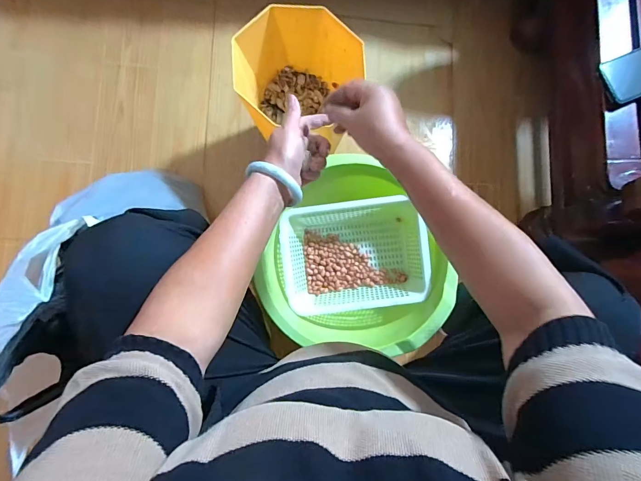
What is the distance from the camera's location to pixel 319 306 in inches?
28.98

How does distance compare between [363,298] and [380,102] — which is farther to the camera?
[363,298]

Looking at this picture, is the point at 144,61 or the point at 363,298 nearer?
the point at 363,298

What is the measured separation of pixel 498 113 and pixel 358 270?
55.4 centimetres

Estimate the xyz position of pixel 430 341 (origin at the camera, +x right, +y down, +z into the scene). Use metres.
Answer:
(0.205, 0.186, 0.627)

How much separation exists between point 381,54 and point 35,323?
0.935 meters

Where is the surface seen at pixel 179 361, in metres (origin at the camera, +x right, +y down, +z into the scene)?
(-0.121, 0.106, 0.314)

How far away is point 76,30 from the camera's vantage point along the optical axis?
34.72 inches

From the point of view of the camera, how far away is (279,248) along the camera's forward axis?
739mm

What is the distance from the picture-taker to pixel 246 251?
0.387 meters

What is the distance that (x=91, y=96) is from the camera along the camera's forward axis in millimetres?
842

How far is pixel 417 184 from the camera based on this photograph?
0.363 m

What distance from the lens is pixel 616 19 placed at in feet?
1.911

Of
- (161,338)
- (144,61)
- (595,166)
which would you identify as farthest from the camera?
(144,61)

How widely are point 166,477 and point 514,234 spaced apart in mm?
322

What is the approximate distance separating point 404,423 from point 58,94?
983mm

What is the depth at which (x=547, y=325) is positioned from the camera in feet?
0.855

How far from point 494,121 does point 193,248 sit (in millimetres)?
828

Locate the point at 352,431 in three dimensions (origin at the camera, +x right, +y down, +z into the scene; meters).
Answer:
(0.025, 0.140, 0.253)

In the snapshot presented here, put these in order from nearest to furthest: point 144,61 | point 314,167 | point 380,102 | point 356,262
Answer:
point 380,102 < point 314,167 < point 356,262 < point 144,61

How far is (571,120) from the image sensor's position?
67.0 centimetres

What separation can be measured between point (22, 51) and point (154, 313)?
891 mm

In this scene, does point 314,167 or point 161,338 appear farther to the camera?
point 314,167
